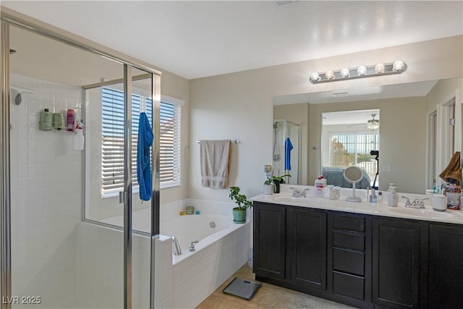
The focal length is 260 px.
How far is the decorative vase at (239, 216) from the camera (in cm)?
323.4
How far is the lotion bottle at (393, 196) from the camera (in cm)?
245.7
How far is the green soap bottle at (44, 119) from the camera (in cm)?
218.8
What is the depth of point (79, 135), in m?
2.453
